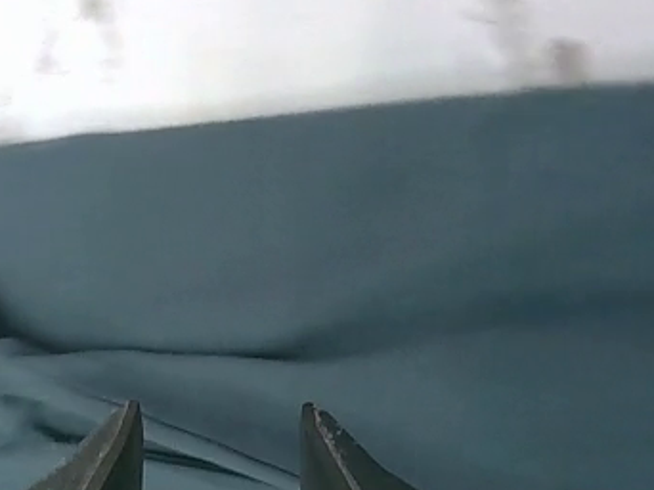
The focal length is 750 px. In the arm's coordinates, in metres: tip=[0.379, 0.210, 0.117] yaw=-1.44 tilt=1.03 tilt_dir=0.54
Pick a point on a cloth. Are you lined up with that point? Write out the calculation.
Cloth: pixel (563, 301)
Spot straight below the gripper: (402, 397)
Error right in the image ~ 0.048 m
Error up in the image ~ 0.027 m
Image right, in the arm's axes = (cos(yaw), sin(yaw)) = (cos(-1.44), sin(-1.44)) = (0.130, -0.991)
Image up, in the arm's axes = (-sin(yaw), cos(yaw)) = (0.991, 0.130)
Move = error right * image right + error up * image up = 0.048 * (0.130, -0.991) + 0.027 * (0.991, 0.130) = (0.033, -0.044) m
Target = tip + move = (0.379, 0.210) + (0.033, -0.044) = (0.412, 0.166) m
Length of the move = sqrt(0.033**2 + (-0.044)**2) = 0.055 m
Lined up (within 0.02 m)? 0.055 >= 0.02, so no
